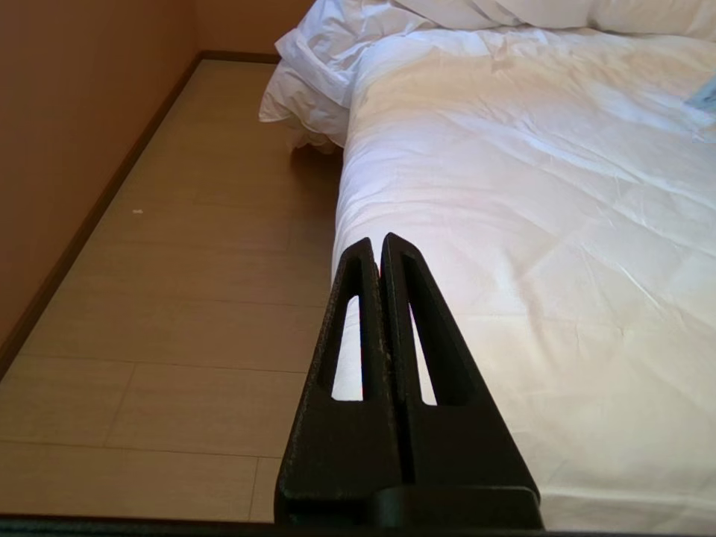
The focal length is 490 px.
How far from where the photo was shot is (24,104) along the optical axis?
3.411ft

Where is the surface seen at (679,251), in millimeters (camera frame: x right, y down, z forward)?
(350, -18, 542)

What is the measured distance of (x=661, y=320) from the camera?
461mm

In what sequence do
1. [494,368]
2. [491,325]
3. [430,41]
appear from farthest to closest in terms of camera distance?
[430,41] → [491,325] → [494,368]

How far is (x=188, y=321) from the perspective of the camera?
115.1cm

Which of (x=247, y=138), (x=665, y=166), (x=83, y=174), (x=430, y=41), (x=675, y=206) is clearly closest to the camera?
(x=675, y=206)

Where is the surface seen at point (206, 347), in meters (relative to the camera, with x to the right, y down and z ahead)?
(-0.350, 0.184, 1.101)

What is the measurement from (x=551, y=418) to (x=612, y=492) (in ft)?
0.21

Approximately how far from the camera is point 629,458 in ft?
1.22

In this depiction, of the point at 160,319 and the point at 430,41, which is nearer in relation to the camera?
the point at 430,41

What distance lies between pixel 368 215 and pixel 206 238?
3.001ft

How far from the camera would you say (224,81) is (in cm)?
216.5

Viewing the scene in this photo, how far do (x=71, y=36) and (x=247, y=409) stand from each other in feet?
3.46

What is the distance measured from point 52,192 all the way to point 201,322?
19.44 inches

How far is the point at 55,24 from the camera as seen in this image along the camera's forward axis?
1.14m

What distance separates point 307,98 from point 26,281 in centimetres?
77.7

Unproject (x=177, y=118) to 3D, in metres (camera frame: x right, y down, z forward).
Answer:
(-0.710, -0.592, 1.884)

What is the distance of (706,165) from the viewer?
698 millimetres

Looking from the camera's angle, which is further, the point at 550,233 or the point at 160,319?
the point at 160,319

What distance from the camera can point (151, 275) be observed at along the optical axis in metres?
1.25

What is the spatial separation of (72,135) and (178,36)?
3.319 feet

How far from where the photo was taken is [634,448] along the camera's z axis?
37.4 centimetres

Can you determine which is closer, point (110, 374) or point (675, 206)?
point (675, 206)
